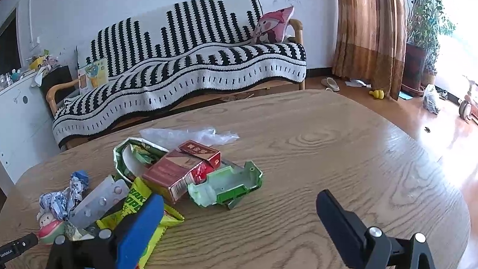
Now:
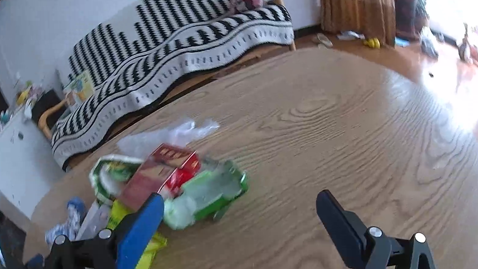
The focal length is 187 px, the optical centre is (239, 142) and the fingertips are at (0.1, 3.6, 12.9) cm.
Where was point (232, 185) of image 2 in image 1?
[248, 181]
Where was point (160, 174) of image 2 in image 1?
[186, 163]
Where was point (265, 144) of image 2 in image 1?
[274, 158]
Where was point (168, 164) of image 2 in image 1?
[195, 156]
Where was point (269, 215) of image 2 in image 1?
[273, 210]
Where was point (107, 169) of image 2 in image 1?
[131, 149]
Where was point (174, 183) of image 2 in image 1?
[199, 172]
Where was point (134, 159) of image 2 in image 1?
[160, 147]
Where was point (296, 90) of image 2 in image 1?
[303, 122]
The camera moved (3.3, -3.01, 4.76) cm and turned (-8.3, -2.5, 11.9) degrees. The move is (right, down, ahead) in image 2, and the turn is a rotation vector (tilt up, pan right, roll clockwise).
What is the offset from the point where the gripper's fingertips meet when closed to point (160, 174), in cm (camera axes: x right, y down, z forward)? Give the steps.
Match in image 1: (186, 163)
Lens distortion: too large to triangulate
Depth ~ 19.0 cm
Right of the camera ~ -8.8 cm
Down from the camera ~ 3.6 cm
Offset = (right, down, depth) - fingertips = (-8.8, 3.6, 19.0) - (0.1, 3.6, 12.9) = (-8.9, 0.0, 6.1) cm
Would the fingertips close on that exact spot? no
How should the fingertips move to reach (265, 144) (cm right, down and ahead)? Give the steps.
Match in image 1: (274, 158)
Lens distortion: small
Without the rotation = (274, 158) rotated by (8.3, 2.5, -11.9) degrees = (282, 123)
Disparity in y = 123 - 144 = -21 px
Pixels from centre = 123 - 142 = -19 px
Depth = (focal length * move down - pixels from centre * move ahead) / disparity = (187 * (-3.01) - (-19) * 4.76) / (-21) = (-562.87 - (-90.44)) / (-21) = -472.43 / (-21) = 22.5 cm
Right of the camera = (x - centre x) * depth / focal length = (265 - 239) * 22.5 / 187 = 3.1 cm
Down from the camera = (y - centre y) * depth / focal length = (144 - 142) * 22.5 / 187 = 0.2 cm
Offset = (right, down, depth) - fingertips = (3.1, 0.2, 22.5) - (0.1, 3.6, 12.9) = (3.0, -3.4, 9.6) cm
Would the fingertips close on that exact spot? no
